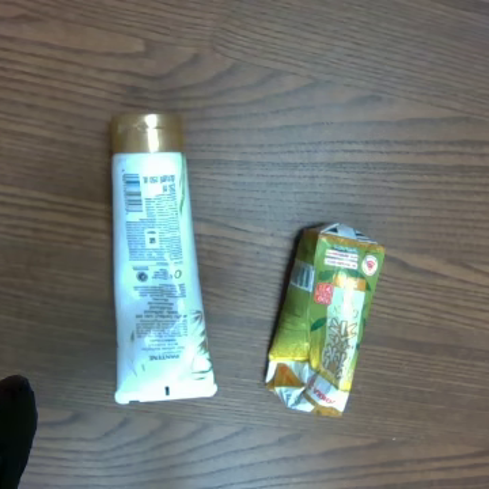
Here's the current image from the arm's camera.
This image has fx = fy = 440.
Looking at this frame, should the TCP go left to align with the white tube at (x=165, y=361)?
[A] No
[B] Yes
B
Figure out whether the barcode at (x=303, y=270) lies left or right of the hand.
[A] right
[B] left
A
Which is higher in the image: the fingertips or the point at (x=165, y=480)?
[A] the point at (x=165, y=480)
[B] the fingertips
B
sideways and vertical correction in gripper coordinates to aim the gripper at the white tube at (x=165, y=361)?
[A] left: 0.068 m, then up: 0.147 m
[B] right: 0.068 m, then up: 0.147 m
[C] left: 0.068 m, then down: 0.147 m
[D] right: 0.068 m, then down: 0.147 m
C
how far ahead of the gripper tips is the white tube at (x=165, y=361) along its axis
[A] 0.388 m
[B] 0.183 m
B
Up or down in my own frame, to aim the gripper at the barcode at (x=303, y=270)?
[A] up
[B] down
B
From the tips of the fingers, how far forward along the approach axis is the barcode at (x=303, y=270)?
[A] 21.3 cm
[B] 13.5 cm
A
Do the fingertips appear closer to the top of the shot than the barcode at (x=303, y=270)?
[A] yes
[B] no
B
